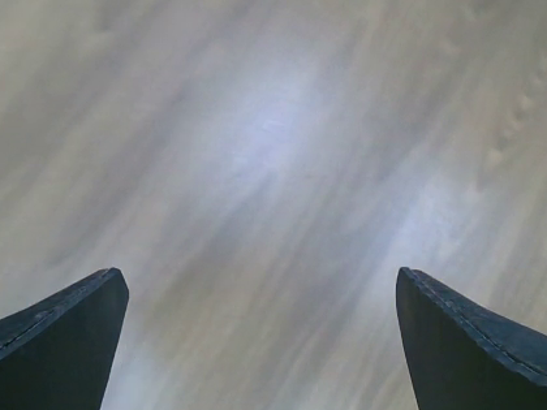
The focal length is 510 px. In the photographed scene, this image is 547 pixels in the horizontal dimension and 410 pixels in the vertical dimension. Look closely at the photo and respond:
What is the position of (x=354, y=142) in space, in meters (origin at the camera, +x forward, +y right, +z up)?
(0.355, 0.057, 0.043)

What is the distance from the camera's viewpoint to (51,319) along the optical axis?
4.07 inches

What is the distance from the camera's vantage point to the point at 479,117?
37.4 cm

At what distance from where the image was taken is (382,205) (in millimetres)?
350

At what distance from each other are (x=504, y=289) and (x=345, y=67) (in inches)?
7.60

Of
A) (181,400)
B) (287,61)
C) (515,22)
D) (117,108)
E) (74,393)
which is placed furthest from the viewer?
(515,22)

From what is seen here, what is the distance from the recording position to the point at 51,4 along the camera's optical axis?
33.9 cm

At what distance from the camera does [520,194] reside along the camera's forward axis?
36.8 centimetres

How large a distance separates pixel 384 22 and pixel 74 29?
21.6 centimetres

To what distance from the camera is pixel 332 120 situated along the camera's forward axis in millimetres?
355

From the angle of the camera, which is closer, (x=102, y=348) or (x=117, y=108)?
(x=102, y=348)

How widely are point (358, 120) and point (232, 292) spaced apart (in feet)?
0.484

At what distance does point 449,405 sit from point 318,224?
0.778 feet

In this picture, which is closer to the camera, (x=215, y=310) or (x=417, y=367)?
(x=417, y=367)

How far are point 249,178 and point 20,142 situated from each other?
145mm

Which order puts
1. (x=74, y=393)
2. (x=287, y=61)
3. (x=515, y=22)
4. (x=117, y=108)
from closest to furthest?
(x=74, y=393), (x=117, y=108), (x=287, y=61), (x=515, y=22)

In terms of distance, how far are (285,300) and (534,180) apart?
0.676 ft

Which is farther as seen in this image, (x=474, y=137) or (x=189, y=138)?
(x=474, y=137)

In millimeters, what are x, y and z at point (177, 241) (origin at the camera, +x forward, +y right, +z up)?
(324, -61, -23)

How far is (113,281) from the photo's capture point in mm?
143

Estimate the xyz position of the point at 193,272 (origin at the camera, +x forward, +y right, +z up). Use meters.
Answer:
(0.322, -0.051, -0.043)

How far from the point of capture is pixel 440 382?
0.364ft

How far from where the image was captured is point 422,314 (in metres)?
0.124
